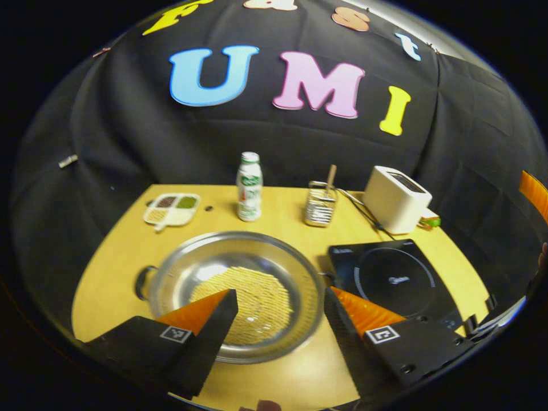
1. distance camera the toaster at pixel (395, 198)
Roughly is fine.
I'd estimate 45cm.
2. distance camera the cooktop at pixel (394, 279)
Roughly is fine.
I'd estimate 26cm.
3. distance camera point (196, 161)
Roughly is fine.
I'd estimate 68cm.
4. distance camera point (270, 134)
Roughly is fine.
I'd estimate 67cm.
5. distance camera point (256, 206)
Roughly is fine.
I'd estimate 49cm.
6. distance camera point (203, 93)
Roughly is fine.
I'd estimate 52cm.
